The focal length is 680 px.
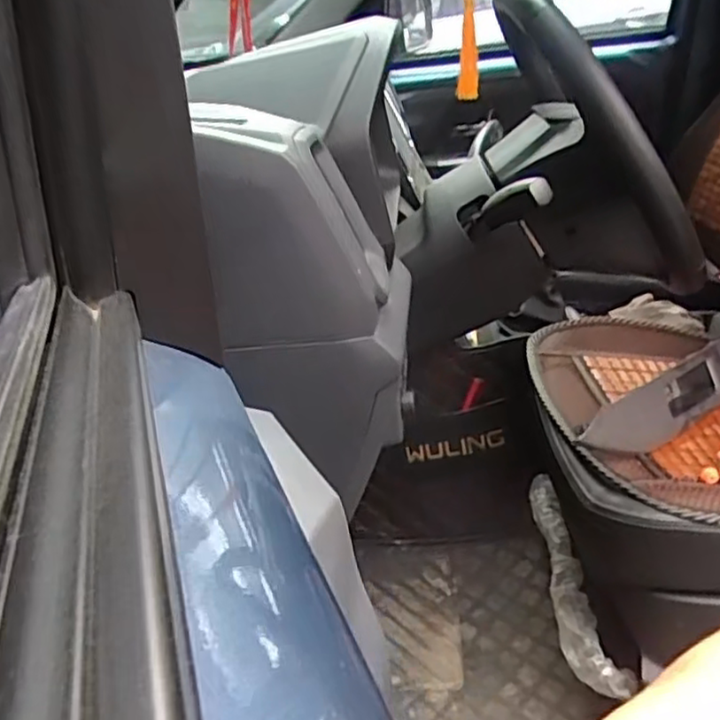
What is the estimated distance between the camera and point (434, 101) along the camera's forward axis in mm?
1622

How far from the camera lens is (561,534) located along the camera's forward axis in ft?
3.008

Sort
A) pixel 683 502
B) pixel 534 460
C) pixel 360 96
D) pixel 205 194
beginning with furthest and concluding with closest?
pixel 534 460
pixel 683 502
pixel 360 96
pixel 205 194

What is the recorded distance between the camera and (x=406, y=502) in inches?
43.71

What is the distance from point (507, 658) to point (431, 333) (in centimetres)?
49.4

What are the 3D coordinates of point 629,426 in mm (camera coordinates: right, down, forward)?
(280, 69, 714)

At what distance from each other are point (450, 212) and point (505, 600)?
62.0 centimetres

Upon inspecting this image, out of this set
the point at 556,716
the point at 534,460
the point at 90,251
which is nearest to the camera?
the point at 90,251

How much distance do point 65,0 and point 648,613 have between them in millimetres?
750

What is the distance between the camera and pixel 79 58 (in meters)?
0.214

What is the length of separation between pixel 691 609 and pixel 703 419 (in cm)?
23.8

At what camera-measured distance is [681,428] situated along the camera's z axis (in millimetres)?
792

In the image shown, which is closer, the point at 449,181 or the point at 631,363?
the point at 449,181

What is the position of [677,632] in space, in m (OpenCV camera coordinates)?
(0.322, 0.277, 0.702)

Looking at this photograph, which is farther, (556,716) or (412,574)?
(412,574)

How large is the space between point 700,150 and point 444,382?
990 millimetres

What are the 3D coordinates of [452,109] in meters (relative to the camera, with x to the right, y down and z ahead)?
(0.224, -0.609, 1.652)

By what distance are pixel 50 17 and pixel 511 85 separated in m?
1.528

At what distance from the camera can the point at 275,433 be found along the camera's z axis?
0.331 m

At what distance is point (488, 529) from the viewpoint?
3.648ft

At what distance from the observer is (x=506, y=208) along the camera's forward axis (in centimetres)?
59.6

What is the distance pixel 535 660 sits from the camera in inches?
36.91
